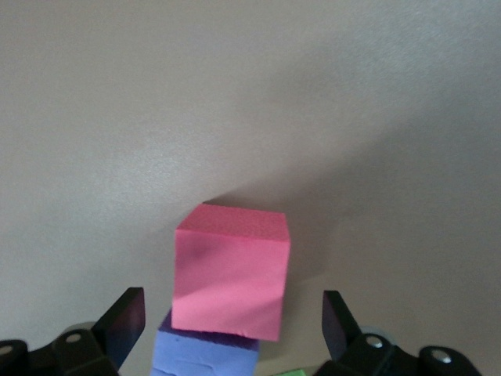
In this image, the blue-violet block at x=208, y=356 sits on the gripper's left.
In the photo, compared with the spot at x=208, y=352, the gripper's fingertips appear higher.
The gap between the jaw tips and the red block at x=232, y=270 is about 0.020 m.
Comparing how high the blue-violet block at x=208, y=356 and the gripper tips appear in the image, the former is lower.
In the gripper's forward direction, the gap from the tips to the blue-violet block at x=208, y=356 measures 0.005 m.
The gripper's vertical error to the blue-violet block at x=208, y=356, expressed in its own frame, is 0.033 m down.
